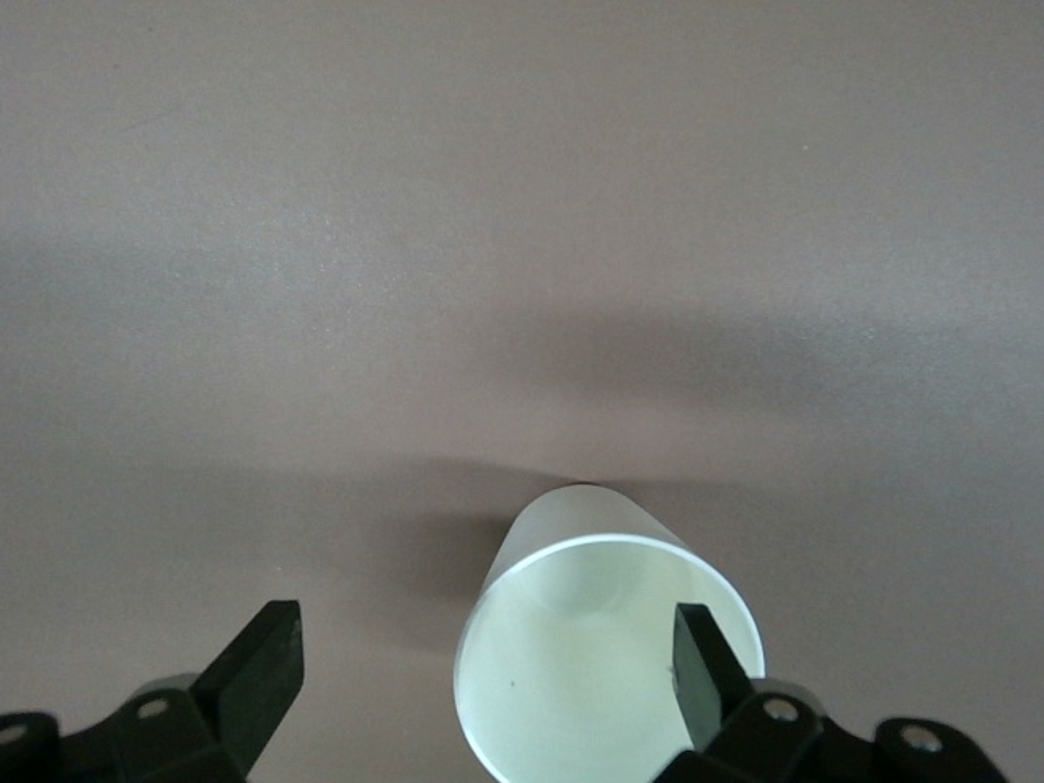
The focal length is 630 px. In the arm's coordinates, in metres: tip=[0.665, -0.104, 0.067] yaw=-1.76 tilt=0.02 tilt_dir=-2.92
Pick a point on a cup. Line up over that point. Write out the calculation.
Cup: at (588, 654)
Going straight down, the gripper lands at: (487, 634)
Error right in the picture ≈ 0.031 m
Error up in the picture ≈ -0.035 m
Picture right, in the arm's axes = (cos(yaw), sin(yaw)) = (cos(-1.76), sin(-1.76)) = (-0.188, -0.982)
Picture up, in the arm's axes = (-sin(yaw), cos(yaw)) = (0.982, -0.188)
Move = error right * picture right + error up * picture up = 0.031 * (-0.188, -0.982) + (-0.035) * (0.982, -0.188) = (-0.040, -0.024) m
New position = tip + move = (0.665, -0.104) + (-0.040, -0.024) = (0.625, -0.128) m
Distance to move = sqrt((-0.040)^2 + (-0.024)^2) = 0.047 m
Already lined up (within 0.02 m)? 0.047 >= 0.02, so no
